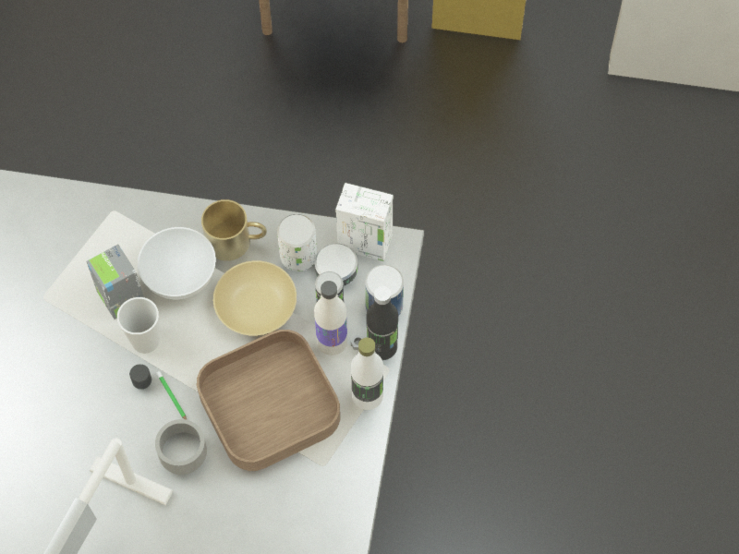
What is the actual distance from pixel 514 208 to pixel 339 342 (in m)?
1.286

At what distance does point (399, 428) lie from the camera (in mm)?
3910

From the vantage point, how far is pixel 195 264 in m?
3.154

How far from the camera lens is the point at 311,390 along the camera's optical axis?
9.948 feet

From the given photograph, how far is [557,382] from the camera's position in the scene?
13.006ft

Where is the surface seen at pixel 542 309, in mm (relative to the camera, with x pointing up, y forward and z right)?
(-84, 4057, 443)

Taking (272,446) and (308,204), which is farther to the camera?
(308,204)

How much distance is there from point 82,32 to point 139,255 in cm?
154.6

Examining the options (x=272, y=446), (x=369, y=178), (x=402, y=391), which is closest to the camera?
(x=272, y=446)

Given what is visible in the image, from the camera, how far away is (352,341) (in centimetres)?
306.7

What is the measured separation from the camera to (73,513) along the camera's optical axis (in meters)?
2.708

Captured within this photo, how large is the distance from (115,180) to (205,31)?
53.2 cm

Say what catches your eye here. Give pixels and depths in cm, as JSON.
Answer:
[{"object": "bottle", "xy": [331, 320], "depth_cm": 293.9}]

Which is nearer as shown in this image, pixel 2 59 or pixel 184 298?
pixel 184 298

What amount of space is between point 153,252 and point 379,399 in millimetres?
546

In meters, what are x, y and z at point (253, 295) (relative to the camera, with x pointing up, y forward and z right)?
(-0.036, 3.124, -0.229)

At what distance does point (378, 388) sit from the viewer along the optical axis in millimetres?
2943

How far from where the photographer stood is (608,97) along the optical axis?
14.275 feet
